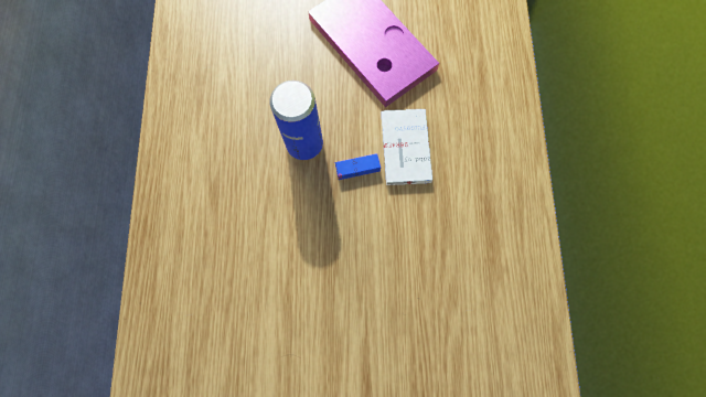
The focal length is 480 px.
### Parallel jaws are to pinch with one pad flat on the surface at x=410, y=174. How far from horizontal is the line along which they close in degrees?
89°.

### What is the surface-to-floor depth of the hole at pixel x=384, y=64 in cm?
1.8 cm.

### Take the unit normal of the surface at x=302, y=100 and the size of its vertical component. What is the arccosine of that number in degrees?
0°.

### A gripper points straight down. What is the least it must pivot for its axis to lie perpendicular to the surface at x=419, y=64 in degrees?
0°.

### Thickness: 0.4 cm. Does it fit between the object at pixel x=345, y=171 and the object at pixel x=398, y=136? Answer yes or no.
Yes.

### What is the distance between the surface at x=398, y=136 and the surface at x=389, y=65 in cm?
11.6 cm.

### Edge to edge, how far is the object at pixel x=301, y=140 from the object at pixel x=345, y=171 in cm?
2.9 cm.

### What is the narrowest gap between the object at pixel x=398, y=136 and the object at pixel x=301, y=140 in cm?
8.4 cm.

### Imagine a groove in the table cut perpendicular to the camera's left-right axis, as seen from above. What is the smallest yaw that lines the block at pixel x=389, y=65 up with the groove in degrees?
35°.

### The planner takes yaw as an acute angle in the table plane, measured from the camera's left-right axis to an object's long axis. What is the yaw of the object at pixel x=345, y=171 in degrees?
12°.

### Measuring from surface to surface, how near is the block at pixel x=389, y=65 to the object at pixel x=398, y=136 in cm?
1.2 cm.

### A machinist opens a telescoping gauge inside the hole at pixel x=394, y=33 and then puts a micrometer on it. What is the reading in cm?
2.9 cm.

